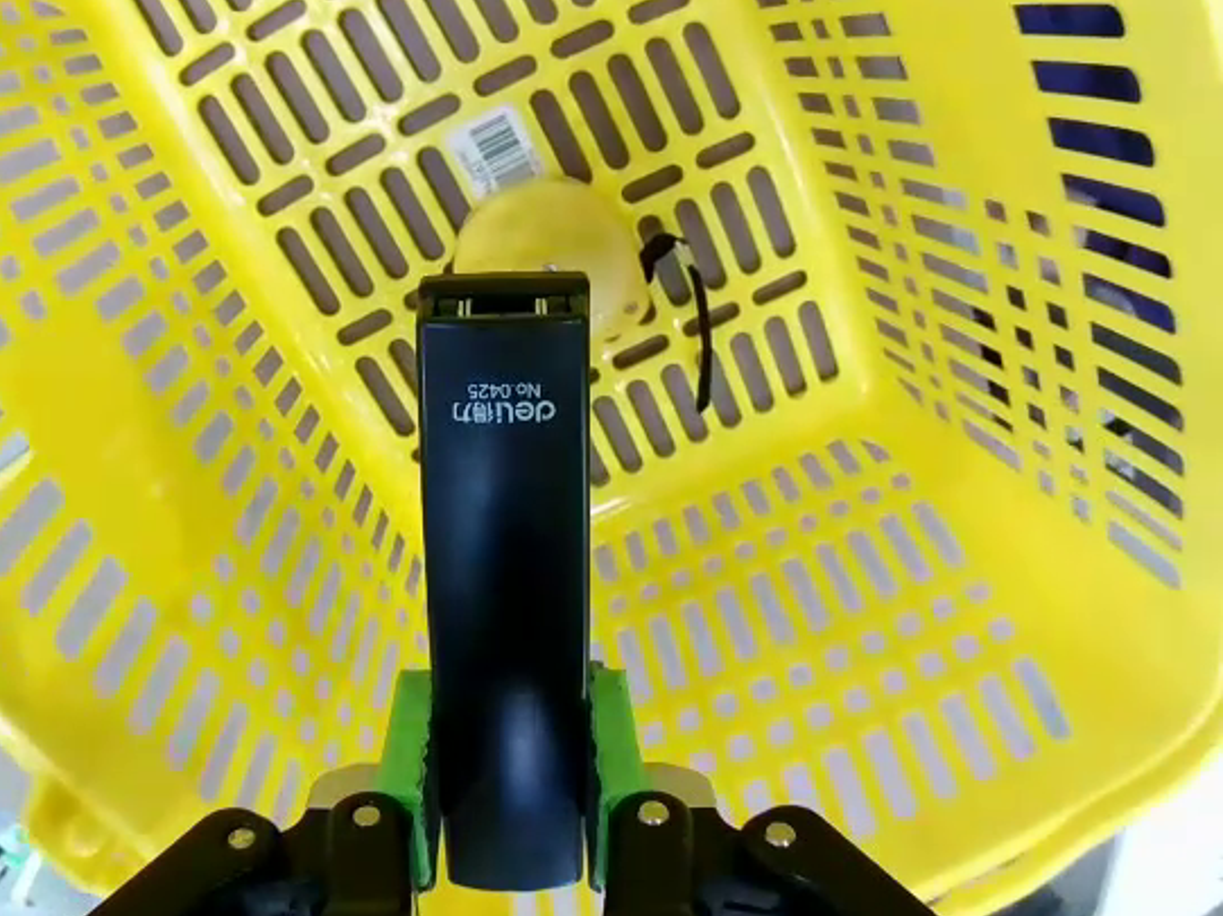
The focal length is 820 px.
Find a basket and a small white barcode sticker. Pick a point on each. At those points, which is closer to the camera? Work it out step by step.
Basket: pixel (129, 168), depth ≈ 22.2 cm
Small white barcode sticker: pixel (496, 152), depth ≈ 25.5 cm
Depths: 22.2 < 25.5
Answer: basket
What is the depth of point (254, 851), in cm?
9.1
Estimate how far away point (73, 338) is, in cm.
18.1
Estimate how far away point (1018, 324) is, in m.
0.176
